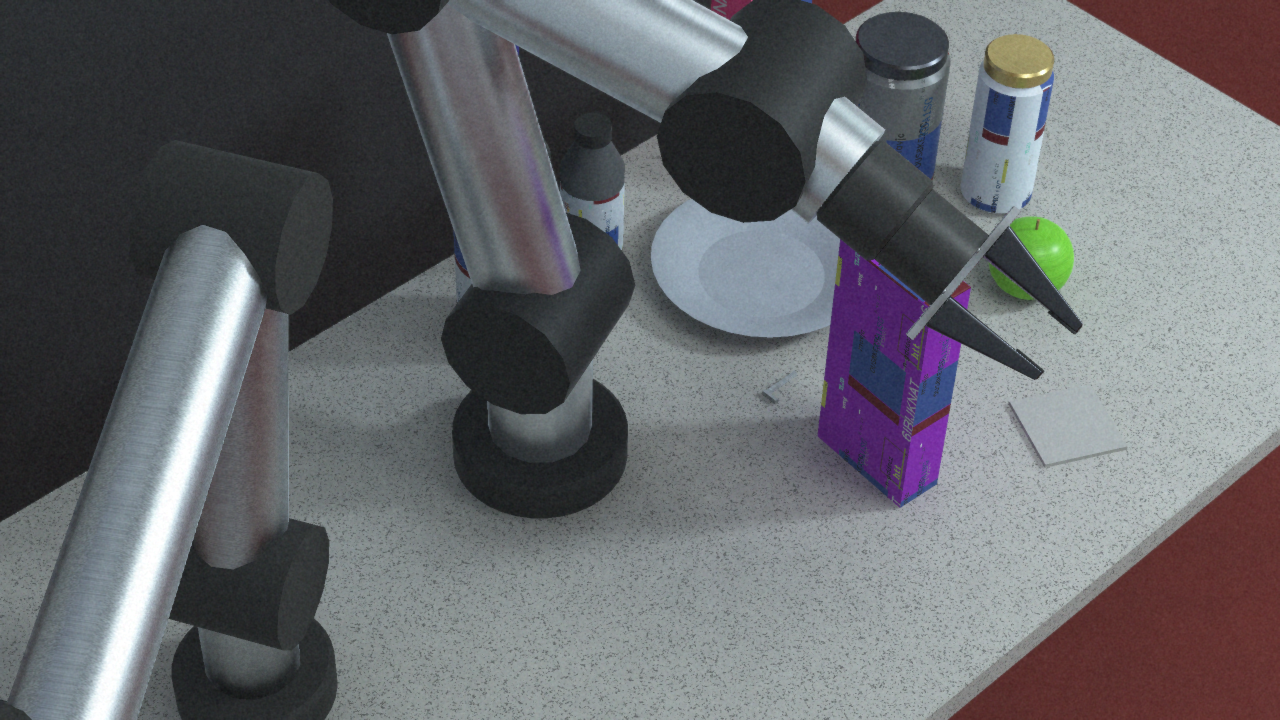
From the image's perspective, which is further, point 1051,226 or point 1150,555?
point 1150,555

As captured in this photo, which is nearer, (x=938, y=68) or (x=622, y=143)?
(x=938, y=68)

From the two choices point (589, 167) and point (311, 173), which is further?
point (589, 167)

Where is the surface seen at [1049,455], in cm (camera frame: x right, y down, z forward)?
(31.8, 7.4, 183.1)

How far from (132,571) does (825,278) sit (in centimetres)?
85.7

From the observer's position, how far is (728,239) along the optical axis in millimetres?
1995

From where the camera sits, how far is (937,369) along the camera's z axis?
170.1 centimetres

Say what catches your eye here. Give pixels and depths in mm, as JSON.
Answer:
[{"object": "jar", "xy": [1007, 123], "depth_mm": 1954}, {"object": "bottle", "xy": [594, 176], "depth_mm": 1889}]

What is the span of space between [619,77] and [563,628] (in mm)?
429

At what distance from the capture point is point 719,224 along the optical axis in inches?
78.78

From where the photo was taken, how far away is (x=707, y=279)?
1960 millimetres

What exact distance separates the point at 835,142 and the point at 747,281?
47.3 centimetres

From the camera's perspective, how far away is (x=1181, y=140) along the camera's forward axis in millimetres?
2107

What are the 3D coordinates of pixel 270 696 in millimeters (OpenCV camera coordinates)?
(-253, 230, 1615)

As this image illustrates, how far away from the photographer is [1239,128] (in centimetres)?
212.1

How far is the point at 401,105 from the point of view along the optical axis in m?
2.338

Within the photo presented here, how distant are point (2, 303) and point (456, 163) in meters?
0.683

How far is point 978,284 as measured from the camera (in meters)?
1.970
